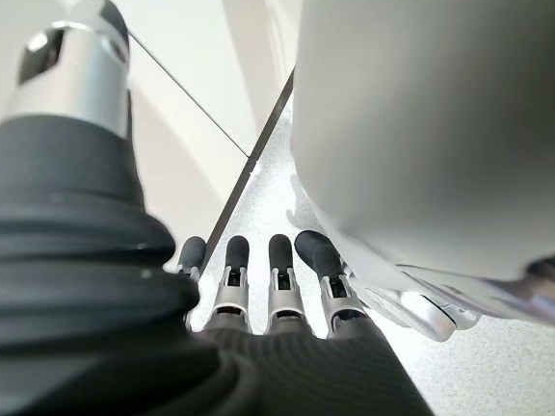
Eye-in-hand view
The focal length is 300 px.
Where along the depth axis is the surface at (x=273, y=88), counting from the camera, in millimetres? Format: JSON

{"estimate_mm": 512}

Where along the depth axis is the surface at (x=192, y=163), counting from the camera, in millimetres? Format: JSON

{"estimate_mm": 395}

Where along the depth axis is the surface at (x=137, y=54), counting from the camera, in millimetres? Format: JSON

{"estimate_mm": 259}

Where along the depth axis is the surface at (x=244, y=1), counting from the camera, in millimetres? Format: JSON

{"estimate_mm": 357}

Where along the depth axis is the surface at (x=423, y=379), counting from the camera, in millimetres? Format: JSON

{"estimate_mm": 507}

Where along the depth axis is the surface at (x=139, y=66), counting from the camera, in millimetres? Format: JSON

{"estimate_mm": 266}

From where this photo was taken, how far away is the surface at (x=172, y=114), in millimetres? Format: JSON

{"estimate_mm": 328}

